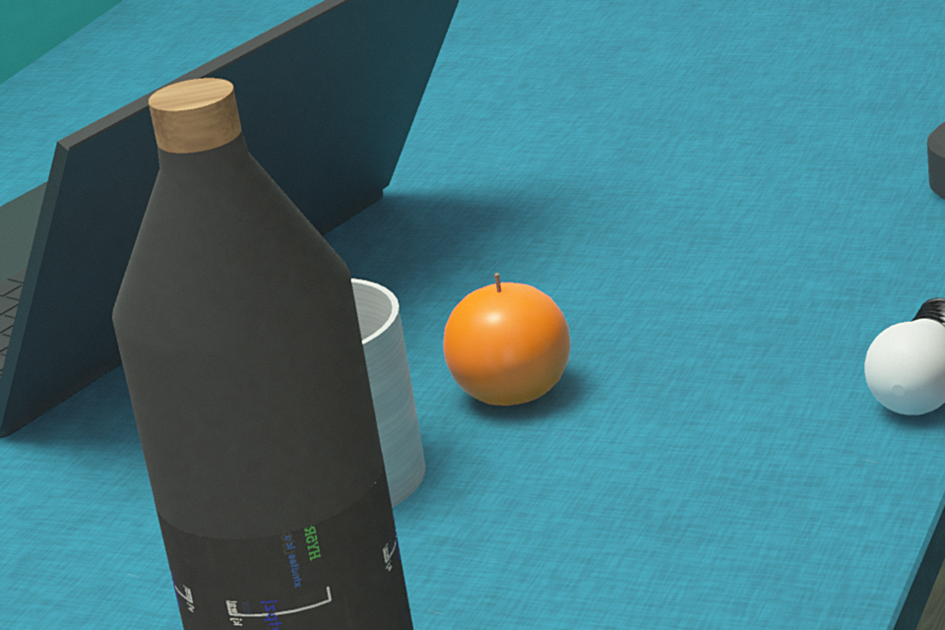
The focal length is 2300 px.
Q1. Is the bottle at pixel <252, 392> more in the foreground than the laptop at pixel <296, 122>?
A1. Yes.

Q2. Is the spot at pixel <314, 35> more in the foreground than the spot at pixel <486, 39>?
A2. Yes.

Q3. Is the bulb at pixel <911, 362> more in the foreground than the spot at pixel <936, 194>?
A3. Yes.

